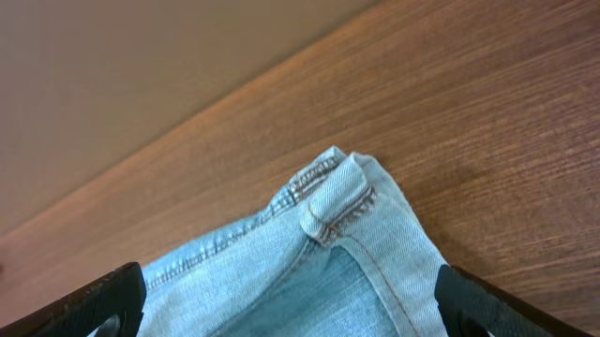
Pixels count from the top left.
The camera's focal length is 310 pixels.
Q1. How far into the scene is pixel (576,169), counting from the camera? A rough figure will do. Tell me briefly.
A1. About 5in from the camera.

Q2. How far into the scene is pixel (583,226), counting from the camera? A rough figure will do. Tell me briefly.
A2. About 5in from the camera.

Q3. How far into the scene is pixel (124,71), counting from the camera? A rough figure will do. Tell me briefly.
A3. About 10in from the camera.

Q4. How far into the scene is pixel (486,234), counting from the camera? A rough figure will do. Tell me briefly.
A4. About 6in from the camera.

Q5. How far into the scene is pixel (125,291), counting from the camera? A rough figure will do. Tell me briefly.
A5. About 3in from the camera.

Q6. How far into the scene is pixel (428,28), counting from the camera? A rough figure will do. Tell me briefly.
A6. About 8in from the camera.

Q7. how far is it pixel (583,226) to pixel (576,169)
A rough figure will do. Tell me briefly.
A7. 1in or so.

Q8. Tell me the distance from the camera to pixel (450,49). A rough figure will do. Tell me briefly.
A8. Looks like 8in.

